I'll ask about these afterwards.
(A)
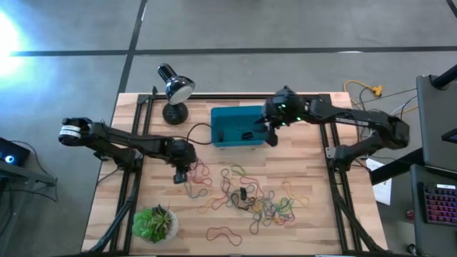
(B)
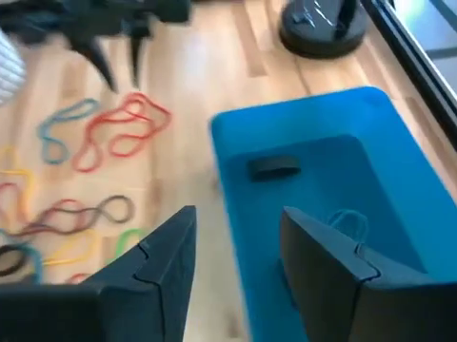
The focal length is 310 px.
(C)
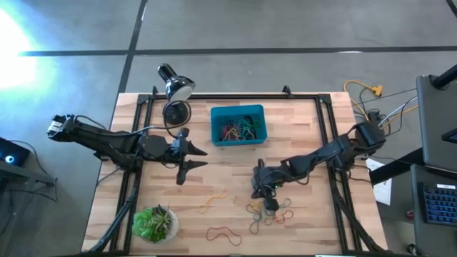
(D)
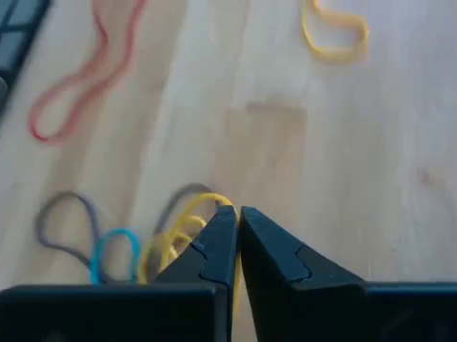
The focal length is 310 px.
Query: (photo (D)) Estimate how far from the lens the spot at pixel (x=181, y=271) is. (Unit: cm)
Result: Looks like 6.3 centimeters.
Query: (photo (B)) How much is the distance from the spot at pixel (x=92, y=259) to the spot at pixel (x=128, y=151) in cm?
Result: Looks like 13.6 centimeters.
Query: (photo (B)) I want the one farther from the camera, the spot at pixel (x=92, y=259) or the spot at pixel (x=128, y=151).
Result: the spot at pixel (x=128, y=151)
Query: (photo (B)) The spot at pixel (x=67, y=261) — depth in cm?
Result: Somewhere near 31.6 centimeters.
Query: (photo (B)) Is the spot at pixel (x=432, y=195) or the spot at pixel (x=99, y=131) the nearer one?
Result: Going with the spot at pixel (x=432, y=195).
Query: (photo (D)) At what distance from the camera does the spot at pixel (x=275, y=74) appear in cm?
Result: About 17.9 centimeters from the camera.
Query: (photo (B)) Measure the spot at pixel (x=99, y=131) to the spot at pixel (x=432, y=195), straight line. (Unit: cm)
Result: About 38.1 centimeters, straight-line.
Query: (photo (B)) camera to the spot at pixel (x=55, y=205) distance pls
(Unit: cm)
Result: Around 35.0 centimeters.
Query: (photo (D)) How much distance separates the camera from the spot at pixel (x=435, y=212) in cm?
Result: About 13.4 centimeters.
